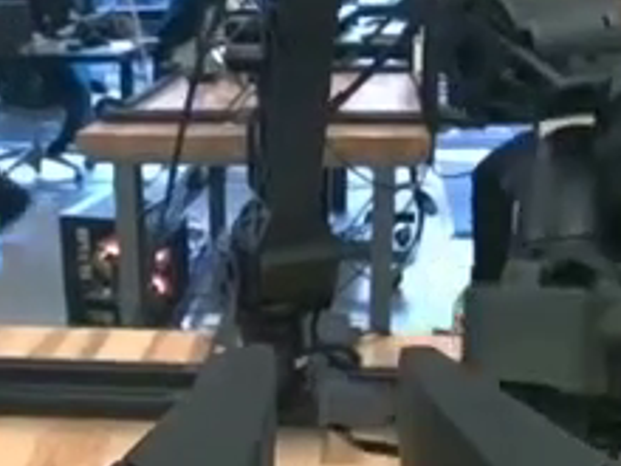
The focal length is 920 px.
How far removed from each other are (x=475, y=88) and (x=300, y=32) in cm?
24.5

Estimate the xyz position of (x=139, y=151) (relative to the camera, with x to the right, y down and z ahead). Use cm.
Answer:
(-38.1, -18.2, 201.6)

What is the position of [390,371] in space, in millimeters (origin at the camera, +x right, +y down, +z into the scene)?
(69, 121, 806)

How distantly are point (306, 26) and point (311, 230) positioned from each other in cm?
16.4

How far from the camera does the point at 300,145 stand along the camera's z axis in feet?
2.180

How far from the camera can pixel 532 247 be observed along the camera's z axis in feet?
1.109

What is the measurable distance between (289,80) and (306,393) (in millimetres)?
268

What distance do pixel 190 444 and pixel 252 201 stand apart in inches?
24.54

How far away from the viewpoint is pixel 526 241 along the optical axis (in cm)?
34.1

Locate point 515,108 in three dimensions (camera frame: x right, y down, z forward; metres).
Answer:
(0.084, -0.051, 0.382)

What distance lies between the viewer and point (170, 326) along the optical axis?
2.695 metres

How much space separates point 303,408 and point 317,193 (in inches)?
7.30

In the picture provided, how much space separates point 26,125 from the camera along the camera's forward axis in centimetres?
451.8

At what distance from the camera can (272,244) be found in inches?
27.51

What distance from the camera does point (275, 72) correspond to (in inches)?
24.70

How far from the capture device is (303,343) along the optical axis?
2.454ft

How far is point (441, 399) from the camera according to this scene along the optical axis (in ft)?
0.295
